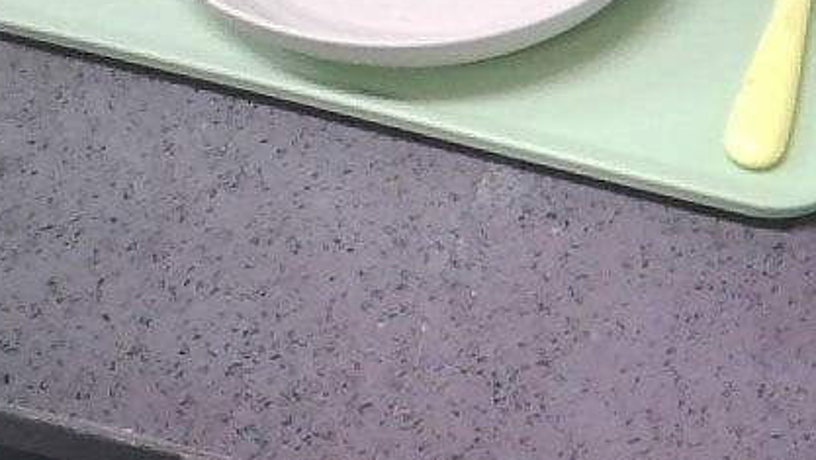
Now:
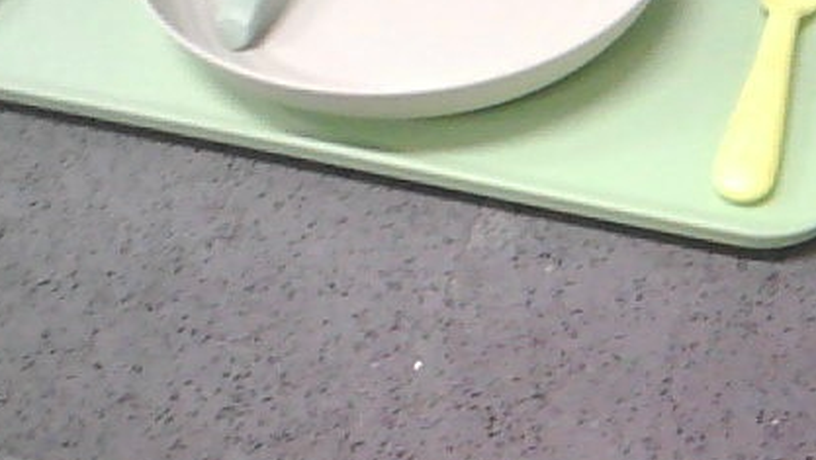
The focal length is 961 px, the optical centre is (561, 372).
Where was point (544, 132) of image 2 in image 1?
[555, 82]
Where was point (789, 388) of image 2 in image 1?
[790, 363]
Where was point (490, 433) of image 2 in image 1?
[495, 399]
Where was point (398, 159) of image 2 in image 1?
[402, 110]
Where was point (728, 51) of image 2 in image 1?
[746, 0]
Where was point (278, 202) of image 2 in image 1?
[281, 149]
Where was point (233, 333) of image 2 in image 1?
[240, 287]
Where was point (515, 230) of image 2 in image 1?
[522, 187]
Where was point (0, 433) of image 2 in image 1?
[13, 382]
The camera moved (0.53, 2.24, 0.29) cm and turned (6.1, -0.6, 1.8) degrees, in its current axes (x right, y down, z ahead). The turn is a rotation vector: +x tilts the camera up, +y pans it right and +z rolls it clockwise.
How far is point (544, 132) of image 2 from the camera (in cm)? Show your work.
Same point in image 1: (555, 82)
Lens distortion: small
Without the rotation = (555, 82) rotated by (-6.1, 0.6, -1.8) degrees = (558, 191)
Parallax in y = 191 - 132 = 59 px
Pixels from centre = 191 - 372 = -181 px
Depth = (focal length × move down - pixels from centre × move ahead) / parallax = (961 × 2.24 - (-181) × 0.29) / 59 = (2152.64 - (-52.49)) / 59 = 2205.13 / 59 = 37.4 cm
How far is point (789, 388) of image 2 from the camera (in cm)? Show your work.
Same point in image 1: (790, 363)
Lens distortion: small
Without the rotation = (790, 363) rotated by (-6.1, 0.6, -1.8) degrees = (803, 458)
Parallax in y = 458 - 388 = 70 px
Pixels from centre = 458 - 372 = 86 px
Depth = (focal length × move down - pixels from centre × move ahead) / parallax = (961 × 2.24 - 86 × 0.29) / 70 = (2152.64 - 24.94) / 70 = 2127.7 / 70 = 30.4 cm
